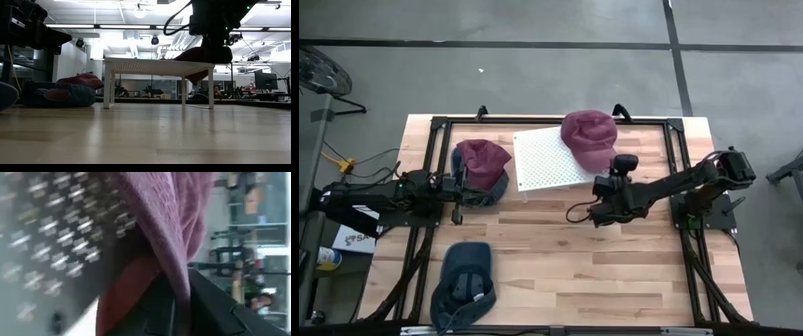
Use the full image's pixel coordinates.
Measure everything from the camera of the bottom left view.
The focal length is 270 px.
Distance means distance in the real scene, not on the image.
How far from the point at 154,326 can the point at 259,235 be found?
3.812m

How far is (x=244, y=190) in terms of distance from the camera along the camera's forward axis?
3.258m

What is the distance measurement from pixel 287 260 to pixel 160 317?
12.885 ft

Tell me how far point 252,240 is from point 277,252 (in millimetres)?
348

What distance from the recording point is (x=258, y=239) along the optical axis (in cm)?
356.3

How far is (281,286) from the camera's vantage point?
3.603 m

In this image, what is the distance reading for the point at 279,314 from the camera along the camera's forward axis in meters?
3.671

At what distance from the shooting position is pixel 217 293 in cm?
8.2

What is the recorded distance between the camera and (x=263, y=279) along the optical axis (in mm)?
3619

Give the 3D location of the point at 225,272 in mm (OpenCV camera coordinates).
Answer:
(1006, 222, 3408)

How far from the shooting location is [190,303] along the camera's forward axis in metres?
0.085

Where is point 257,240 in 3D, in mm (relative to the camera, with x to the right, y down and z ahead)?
(1490, -186, 3567)

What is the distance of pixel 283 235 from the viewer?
3473 millimetres

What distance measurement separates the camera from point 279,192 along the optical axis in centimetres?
337.3

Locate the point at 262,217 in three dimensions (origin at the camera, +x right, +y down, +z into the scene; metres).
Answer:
(1.536, -0.479, 3.494)
